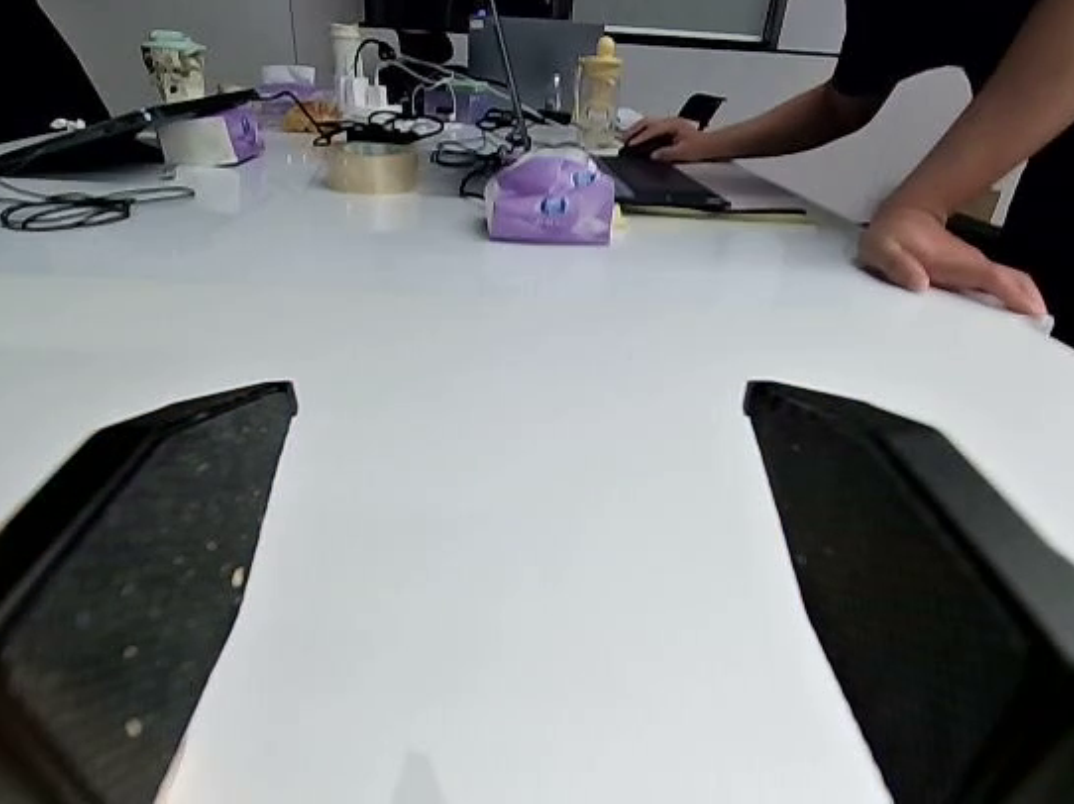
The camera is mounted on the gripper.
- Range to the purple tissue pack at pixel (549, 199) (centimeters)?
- 54.7cm
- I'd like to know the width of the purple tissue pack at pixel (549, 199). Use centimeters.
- 11.9cm
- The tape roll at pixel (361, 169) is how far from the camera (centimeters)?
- 69.1cm
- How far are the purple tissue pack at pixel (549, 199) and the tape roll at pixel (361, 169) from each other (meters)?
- 0.267m
